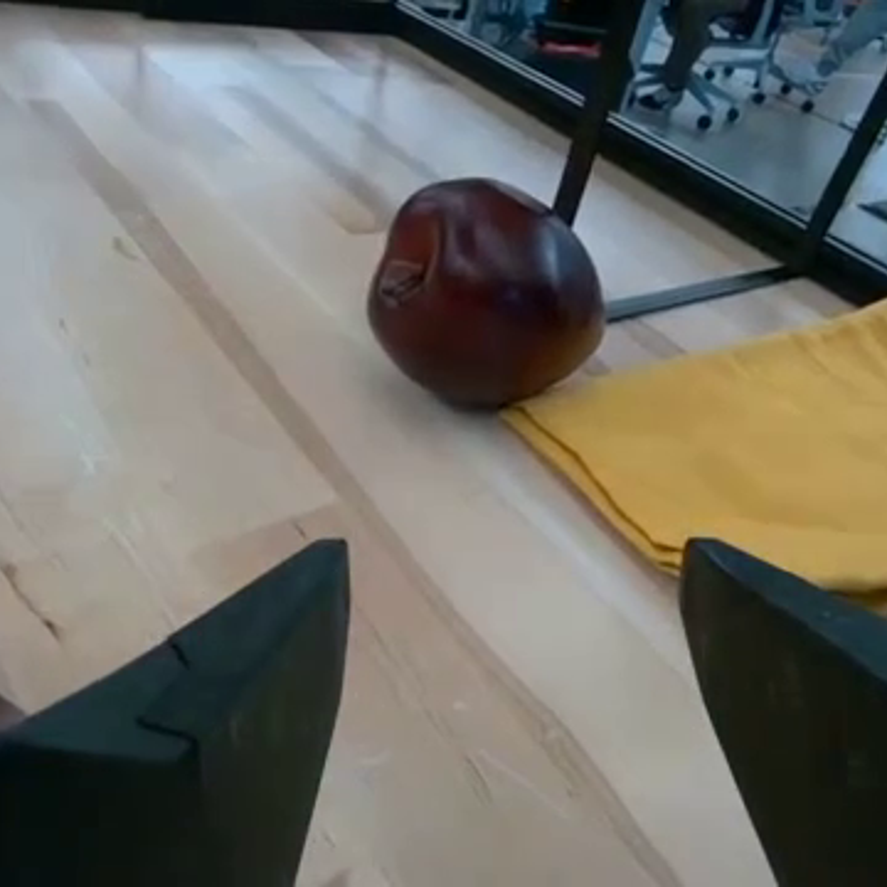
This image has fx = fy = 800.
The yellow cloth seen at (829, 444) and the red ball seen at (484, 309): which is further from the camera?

The yellow cloth

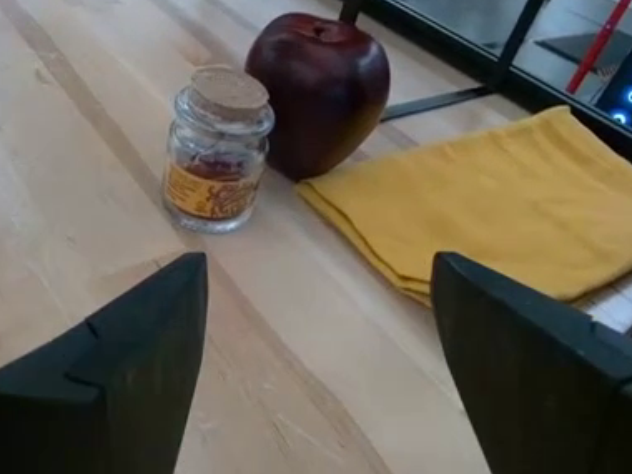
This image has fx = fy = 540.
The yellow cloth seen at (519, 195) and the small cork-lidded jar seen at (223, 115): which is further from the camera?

The yellow cloth

